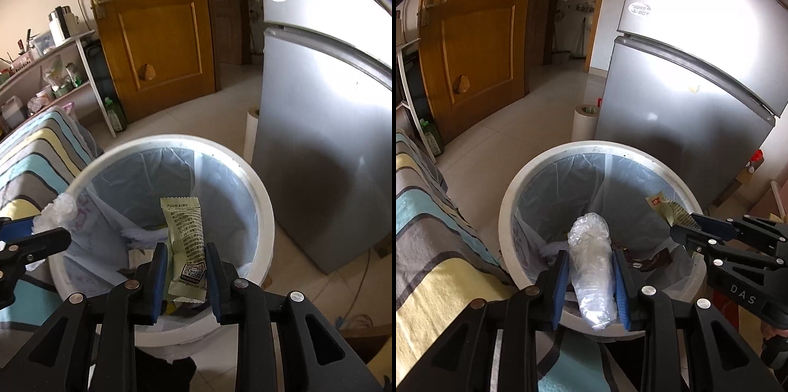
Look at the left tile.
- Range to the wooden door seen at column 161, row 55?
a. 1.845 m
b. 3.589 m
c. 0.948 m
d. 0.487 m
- c. 0.948 m
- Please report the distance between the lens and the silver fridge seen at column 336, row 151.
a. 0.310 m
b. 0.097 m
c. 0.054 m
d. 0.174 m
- a. 0.310 m
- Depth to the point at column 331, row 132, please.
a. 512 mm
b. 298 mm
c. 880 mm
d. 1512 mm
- b. 298 mm
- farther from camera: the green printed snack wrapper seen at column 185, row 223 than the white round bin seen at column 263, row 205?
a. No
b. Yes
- a. No
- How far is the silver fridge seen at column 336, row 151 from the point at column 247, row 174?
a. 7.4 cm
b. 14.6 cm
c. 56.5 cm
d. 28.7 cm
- d. 28.7 cm
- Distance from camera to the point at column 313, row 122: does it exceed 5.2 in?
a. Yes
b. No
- a. Yes
